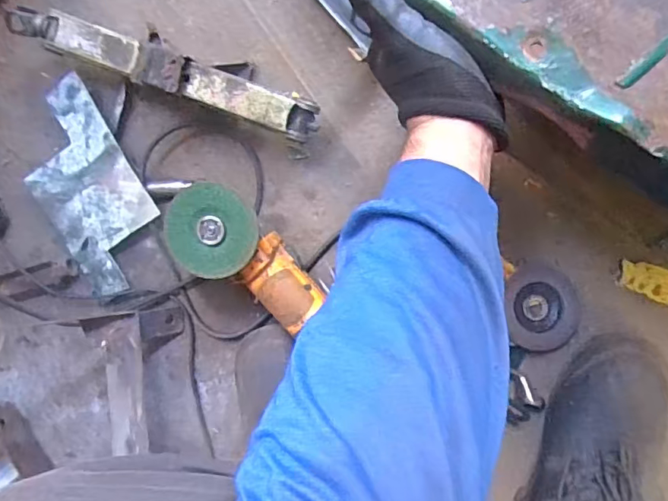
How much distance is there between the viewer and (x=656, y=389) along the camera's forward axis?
0.515m

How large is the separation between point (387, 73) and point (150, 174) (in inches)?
14.20

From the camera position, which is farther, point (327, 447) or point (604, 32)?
point (604, 32)

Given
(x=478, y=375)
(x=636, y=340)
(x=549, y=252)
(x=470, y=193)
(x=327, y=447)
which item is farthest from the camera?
(x=549, y=252)

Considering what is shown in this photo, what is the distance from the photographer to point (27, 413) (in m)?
0.670

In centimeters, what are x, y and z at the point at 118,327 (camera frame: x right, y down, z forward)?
(-25.5, 9.1, 58.9)

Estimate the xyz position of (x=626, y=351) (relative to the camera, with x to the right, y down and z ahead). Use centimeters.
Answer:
(30.0, 10.4, 51.5)

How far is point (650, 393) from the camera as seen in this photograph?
0.514 meters

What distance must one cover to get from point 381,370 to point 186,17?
1.695ft

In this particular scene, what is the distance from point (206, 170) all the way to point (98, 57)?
0.165 m

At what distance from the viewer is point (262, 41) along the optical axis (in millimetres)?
580

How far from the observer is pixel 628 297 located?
0.560m

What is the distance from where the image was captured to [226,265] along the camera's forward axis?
0.512 metres

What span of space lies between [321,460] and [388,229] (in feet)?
0.438

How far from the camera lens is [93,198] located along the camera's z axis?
0.602 meters

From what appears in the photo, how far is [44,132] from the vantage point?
2.021 ft

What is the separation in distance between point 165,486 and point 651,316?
53.3 centimetres

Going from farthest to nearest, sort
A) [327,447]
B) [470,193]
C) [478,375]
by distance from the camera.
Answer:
[470,193]
[478,375]
[327,447]

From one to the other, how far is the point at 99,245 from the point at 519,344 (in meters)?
0.517

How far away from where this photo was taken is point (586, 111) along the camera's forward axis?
0.307 meters

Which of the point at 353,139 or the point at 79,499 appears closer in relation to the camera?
the point at 79,499

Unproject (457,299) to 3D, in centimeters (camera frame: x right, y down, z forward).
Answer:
(6.5, 2.6, 26.4)
